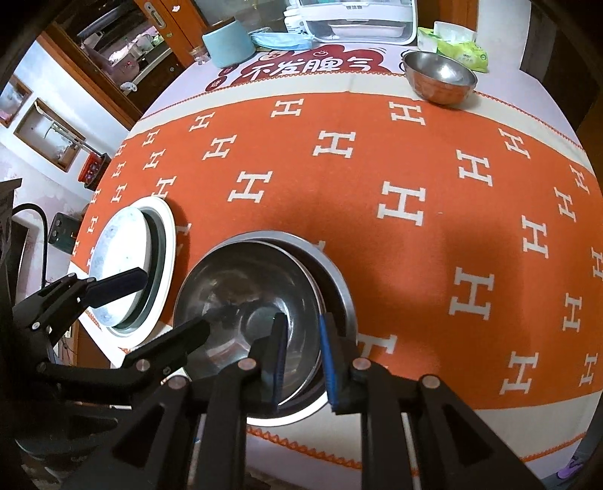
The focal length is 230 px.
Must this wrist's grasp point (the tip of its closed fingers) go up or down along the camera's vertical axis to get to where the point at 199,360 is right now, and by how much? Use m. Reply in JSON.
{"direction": "down", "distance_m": 0.040}

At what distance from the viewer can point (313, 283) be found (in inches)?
5.45

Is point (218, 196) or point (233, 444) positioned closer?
point (233, 444)

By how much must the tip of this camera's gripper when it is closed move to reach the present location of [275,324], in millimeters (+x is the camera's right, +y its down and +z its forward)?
(-14, -6, -24)

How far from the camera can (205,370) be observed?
0.480 ft

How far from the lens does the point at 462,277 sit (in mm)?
173

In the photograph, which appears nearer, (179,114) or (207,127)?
(207,127)

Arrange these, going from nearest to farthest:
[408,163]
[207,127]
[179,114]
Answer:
[408,163] → [207,127] → [179,114]

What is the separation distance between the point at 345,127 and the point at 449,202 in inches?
6.10

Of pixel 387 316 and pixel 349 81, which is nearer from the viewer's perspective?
pixel 387 316

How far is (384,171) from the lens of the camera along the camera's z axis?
223 millimetres

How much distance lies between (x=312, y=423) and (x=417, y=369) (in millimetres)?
104

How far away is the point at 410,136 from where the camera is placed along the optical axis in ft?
0.75

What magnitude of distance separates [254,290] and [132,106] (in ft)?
4.86

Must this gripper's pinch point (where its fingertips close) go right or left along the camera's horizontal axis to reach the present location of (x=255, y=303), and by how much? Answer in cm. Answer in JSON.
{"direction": "left", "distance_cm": 3.4}

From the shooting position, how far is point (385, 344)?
0.579 ft

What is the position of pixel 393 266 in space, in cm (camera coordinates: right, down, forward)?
(8.1, 0.7, 19.4)

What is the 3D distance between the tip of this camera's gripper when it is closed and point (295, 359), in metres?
0.03

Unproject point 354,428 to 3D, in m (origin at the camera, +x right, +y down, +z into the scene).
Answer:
(0.046, 0.149, 0.159)

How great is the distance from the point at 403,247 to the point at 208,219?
219mm

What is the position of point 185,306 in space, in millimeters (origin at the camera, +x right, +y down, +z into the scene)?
(-91, 37, 160)

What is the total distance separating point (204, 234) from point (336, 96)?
0.889ft

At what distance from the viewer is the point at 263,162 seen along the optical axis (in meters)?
0.27

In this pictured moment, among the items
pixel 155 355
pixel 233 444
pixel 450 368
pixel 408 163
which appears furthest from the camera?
pixel 408 163

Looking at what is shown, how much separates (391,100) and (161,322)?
0.43 m

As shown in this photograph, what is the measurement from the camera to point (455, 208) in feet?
0.63

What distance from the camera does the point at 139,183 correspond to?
0.34m
